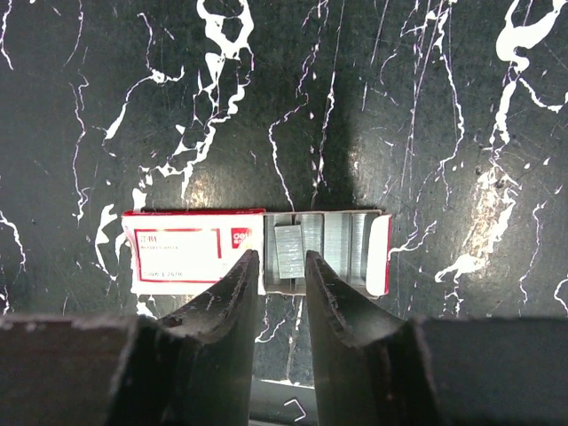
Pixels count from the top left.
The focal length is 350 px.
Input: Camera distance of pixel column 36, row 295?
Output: 7.3 inches
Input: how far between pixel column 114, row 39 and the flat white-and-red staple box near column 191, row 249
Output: 4.1 inches
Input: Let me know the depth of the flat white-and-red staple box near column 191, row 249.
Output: 6.4 inches
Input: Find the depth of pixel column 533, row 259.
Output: 6.4 inches
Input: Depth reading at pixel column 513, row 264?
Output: 6.4 inches
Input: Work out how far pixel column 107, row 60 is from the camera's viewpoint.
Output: 6.3 inches
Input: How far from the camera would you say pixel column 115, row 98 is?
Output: 6.4 inches
